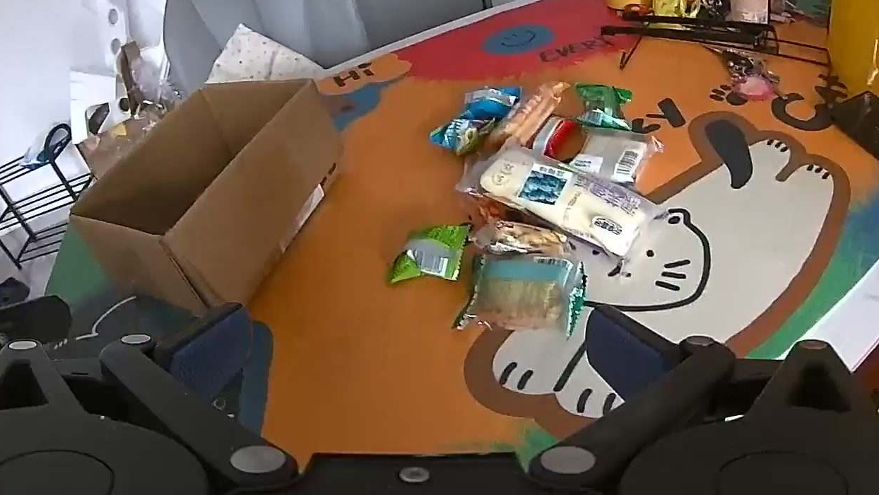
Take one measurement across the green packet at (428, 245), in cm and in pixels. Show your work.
Actual size ≈ 3.3 cm
Edge pixels: (428, 228), (430, 275)
Size in pixels = √((430 - 428)² + (275 - 228)²) = 47 px
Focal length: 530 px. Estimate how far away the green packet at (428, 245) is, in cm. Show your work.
Distance from the camera = focal length × actual size / size in pixels = 530 × 3.3 / 47 = 37.2 cm
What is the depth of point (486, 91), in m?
0.508
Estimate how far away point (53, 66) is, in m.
1.787
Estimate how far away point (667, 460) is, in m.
0.052
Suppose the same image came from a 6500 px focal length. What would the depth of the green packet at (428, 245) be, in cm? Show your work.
Distance from the camera = focal length × actual size / size in pixels = 6500 × 3.3 / 47 = 456.4 cm
